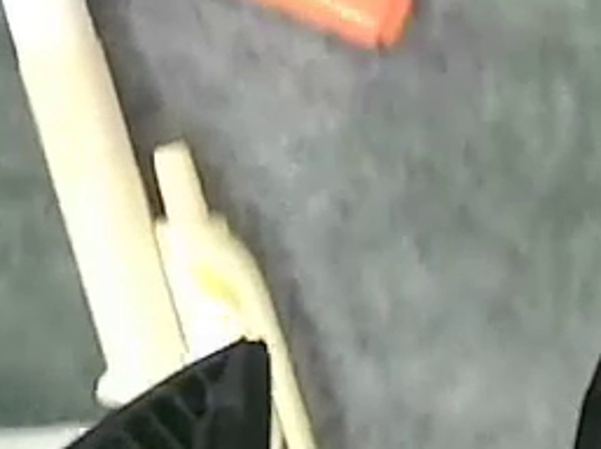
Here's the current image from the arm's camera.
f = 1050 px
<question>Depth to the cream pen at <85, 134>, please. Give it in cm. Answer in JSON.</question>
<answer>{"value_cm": 16}</answer>
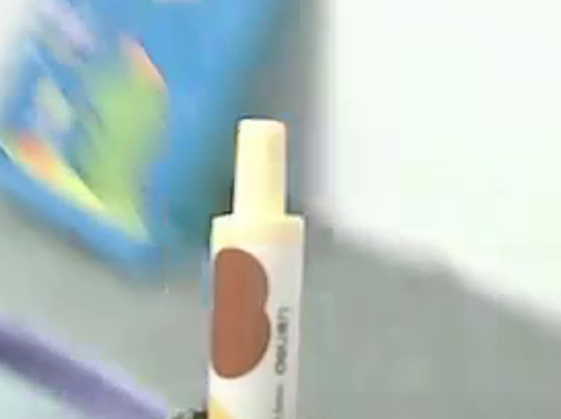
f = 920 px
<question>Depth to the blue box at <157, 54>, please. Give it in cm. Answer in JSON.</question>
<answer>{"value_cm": 62}</answer>
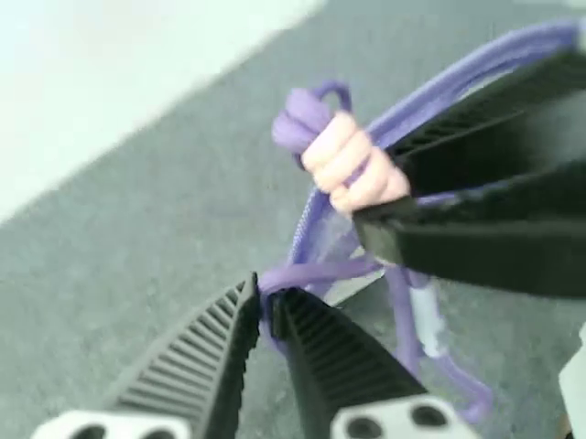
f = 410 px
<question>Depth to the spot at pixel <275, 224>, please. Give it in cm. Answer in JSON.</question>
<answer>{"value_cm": 38}</answer>
